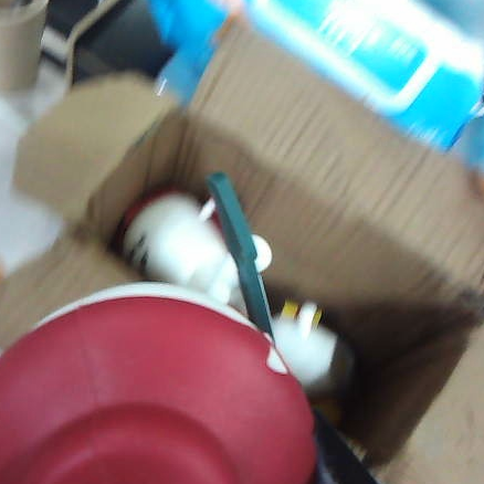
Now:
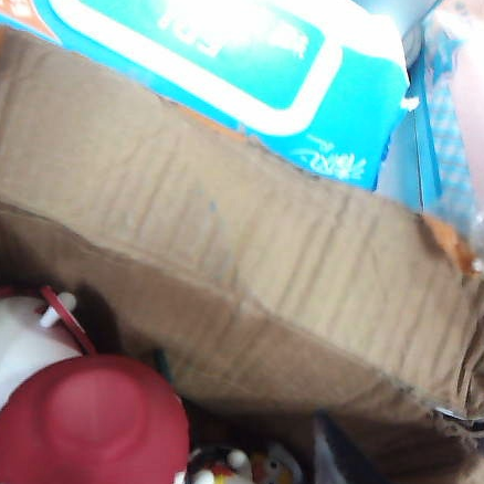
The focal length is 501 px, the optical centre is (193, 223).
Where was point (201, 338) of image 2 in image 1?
[310, 237]
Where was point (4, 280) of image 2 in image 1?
[176, 188]
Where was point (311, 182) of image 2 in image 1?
[403, 142]
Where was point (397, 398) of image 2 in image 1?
[438, 283]
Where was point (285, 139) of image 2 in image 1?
[390, 112]
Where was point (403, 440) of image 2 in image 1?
[438, 319]
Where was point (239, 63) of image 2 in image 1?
[366, 61]
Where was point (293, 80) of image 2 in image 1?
[400, 76]
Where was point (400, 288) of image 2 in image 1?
[452, 215]
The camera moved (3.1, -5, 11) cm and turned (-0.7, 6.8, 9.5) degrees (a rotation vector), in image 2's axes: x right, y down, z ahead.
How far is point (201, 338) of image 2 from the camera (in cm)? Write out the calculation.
In image 1: (310, 237)
Lens distortion: small
With the camera's turn undone = (310, 237) rotated by (0.7, -6.8, -9.5) degrees = (249, 216)
Shift in y = 216 - 338 = -122 px
Pixels from centre = 216 - 223 = -7 px
Depth = (focal length * move down - pixels from centre * move ahead) / shift = (501 * (-5) - (-7) * 11) / (-122) = (-2505 - (-77)) / (-122) = -2428 / (-122) = 19.9 cm
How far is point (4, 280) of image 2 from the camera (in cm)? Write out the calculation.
In image 1: (176, 188)
Lens distortion: small
With the camera's turn undone = (176, 188) rotated by (0.7, -6.8, -9.5) degrees = (110, 190)
Shift in x = 110 - 4 = 106 px
Pixels from centre = 110 - 193 = -83 px
Depth = (focal length * move right - pixels from centre * move ahead) / shift = (501 * 3.1 - (-83) * 11) / 106 = (1553.1 - (-913)) / 106 = 2466.1 / 106 = 23.3 cm
